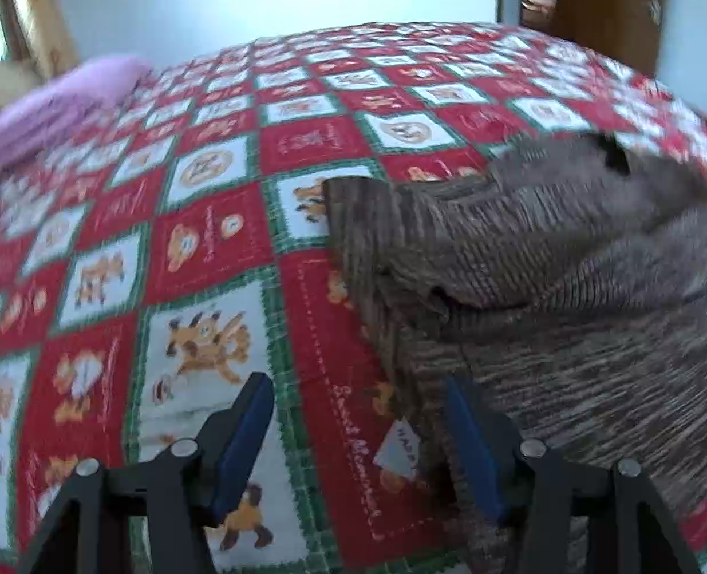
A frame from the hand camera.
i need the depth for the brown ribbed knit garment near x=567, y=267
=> 17 cm from the camera.
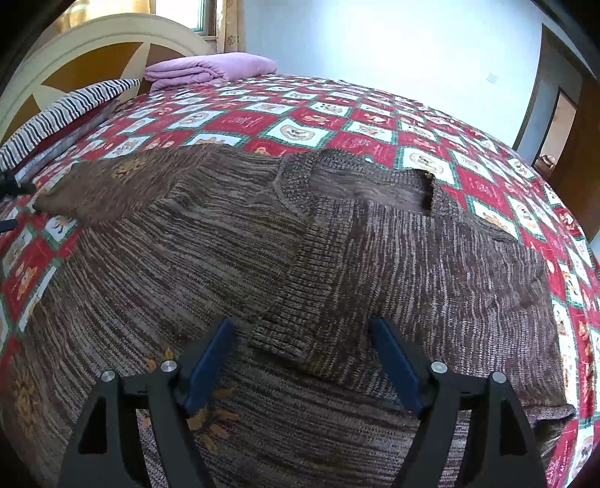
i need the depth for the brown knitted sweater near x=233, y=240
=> 15 cm from the camera.
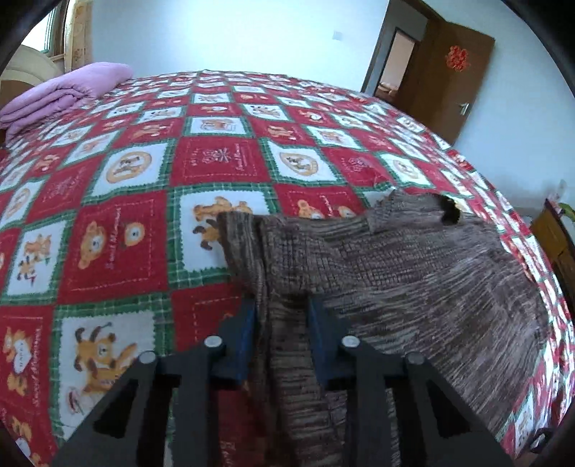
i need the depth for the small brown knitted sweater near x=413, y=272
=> 16 cm from the camera.
